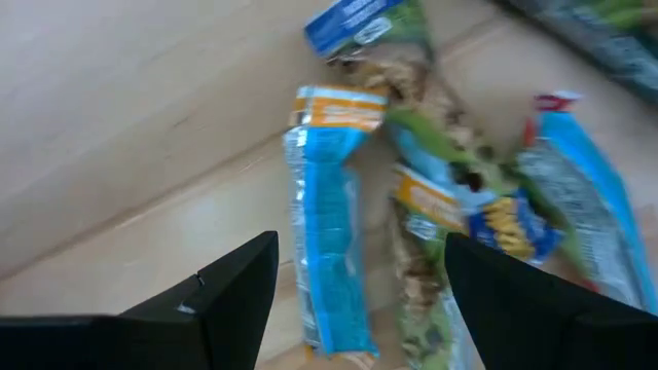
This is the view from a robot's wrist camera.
What is the depth value of point (586, 38)?
(A) 11.0 centimeters
(B) 22.7 centimeters
(C) 5.4 centimeters
(D) 2.6 centimeters

(A) 11.0 centimeters

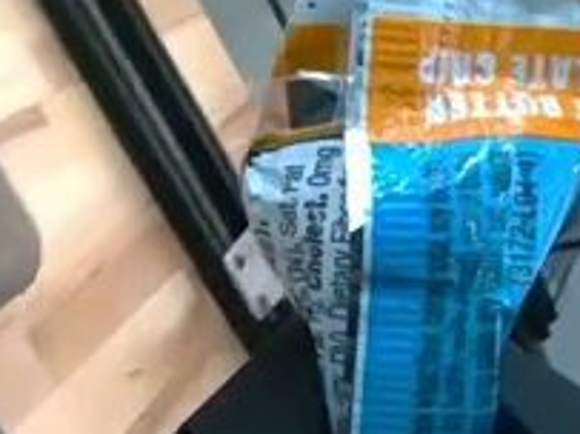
What is the depth value of point (461, 349)?
(A) 21.9 centimeters
(B) 36.9 centimeters
(C) 13.0 centimeters
(D) 7.8 centimeters

(D) 7.8 centimeters

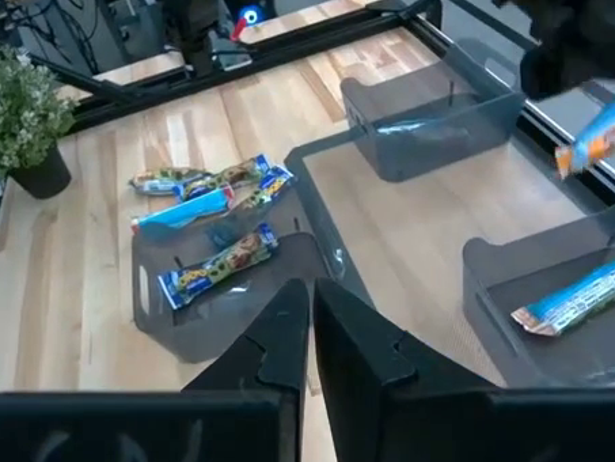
What is the depth value of point (173, 224)?
(A) 16.6 centimeters
(B) 53.4 centimeters
(C) 29.8 centimeters

(B) 53.4 centimeters

